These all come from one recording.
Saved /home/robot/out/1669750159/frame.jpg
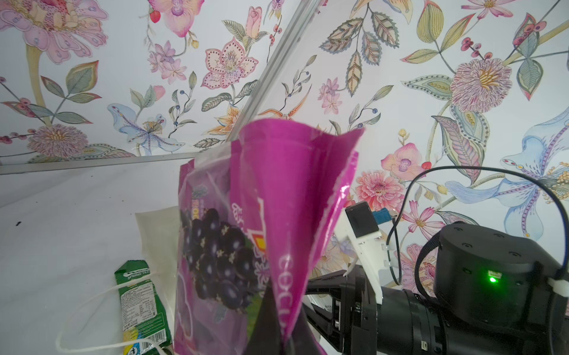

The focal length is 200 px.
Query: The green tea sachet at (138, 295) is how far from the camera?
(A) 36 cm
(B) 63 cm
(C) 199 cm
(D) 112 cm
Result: A
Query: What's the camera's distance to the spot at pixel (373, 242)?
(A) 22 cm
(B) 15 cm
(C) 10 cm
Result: A
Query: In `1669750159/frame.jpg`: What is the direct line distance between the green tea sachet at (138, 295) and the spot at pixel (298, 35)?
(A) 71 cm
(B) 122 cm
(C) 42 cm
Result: A
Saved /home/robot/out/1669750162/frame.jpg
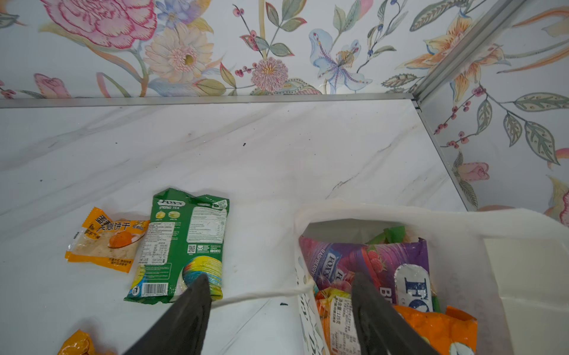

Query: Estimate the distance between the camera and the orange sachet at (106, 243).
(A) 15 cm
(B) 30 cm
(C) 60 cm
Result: B
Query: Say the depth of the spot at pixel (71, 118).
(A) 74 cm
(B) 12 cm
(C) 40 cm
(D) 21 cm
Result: C
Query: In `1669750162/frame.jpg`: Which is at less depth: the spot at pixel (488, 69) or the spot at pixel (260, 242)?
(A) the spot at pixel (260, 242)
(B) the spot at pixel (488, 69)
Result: A
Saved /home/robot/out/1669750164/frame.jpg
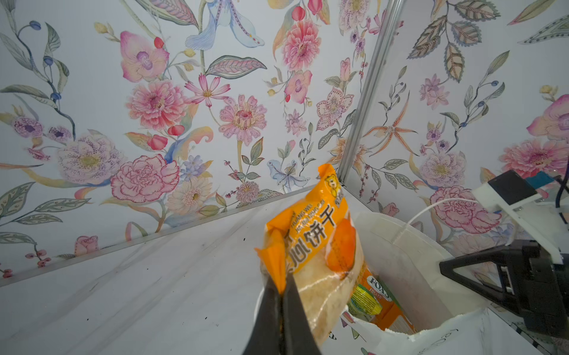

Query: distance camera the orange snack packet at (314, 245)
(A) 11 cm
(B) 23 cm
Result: A
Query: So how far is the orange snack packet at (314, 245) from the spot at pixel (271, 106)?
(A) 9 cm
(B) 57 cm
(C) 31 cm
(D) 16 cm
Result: B
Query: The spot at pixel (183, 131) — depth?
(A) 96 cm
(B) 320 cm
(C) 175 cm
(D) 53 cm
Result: D
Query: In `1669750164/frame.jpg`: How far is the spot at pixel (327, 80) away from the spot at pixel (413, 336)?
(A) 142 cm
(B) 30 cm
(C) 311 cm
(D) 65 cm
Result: D
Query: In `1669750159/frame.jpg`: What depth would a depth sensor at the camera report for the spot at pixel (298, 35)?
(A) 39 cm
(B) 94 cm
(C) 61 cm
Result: C
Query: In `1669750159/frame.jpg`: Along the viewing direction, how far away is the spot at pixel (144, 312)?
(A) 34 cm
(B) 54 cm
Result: A
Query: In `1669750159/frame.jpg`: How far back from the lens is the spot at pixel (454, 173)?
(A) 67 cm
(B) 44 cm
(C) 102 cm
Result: B
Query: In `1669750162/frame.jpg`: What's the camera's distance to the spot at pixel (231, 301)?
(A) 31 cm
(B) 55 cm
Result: A
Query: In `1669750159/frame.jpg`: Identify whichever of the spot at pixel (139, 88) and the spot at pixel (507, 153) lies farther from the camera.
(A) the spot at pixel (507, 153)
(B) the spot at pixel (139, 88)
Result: B
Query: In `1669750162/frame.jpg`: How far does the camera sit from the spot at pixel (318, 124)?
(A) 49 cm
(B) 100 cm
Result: A
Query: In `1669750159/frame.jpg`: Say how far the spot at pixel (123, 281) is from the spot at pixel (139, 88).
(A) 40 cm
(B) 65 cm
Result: A
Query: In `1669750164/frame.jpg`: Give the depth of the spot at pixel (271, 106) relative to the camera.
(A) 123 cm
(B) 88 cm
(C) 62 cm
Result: C
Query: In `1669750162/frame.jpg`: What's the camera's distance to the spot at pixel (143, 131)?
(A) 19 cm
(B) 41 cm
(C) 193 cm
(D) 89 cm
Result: B
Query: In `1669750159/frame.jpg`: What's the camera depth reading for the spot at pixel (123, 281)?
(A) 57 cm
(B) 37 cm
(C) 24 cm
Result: B
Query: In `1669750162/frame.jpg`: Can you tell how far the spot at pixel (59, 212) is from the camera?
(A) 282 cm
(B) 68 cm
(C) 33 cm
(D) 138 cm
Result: C
